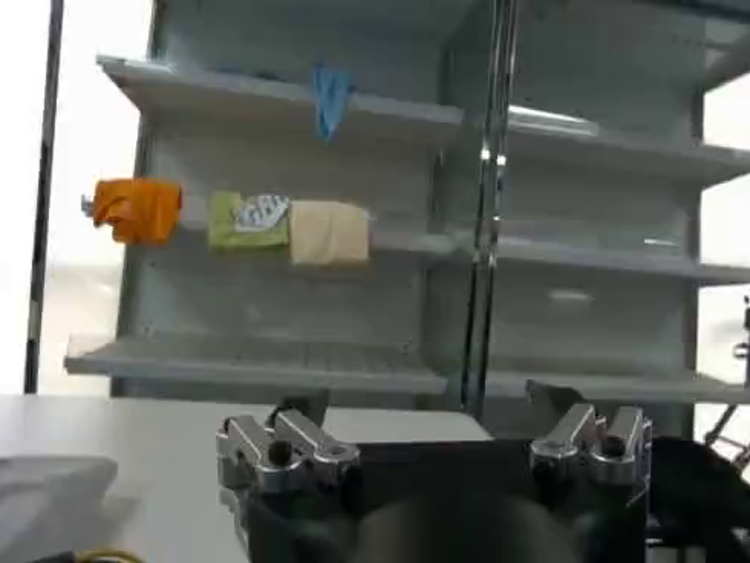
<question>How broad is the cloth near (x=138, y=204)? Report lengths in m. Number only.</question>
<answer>0.186</answer>
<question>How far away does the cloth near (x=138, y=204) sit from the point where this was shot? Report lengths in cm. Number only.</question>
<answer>115.4</answer>
